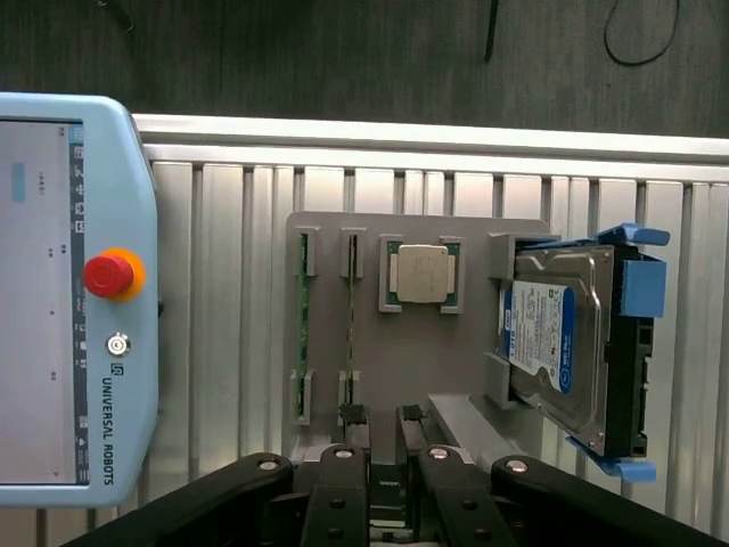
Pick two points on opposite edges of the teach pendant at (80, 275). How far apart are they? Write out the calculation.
Real span ≈ 29.2 cm
Endpoints: (80, 96), (80, 507)
Span in the image = 507 - 96 = 411 px
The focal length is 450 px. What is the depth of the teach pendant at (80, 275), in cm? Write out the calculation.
Depth = focal length · real span / span in the image = 450 · 29.2 / 411 = 32.0 cm
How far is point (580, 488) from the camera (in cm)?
9.1
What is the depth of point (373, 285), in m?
0.35
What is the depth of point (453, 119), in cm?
122.1
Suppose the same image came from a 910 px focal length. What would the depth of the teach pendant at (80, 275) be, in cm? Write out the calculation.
Depth = focal length · real span / span in the image = 910 · 29.2 / 411 = 64.7 cm
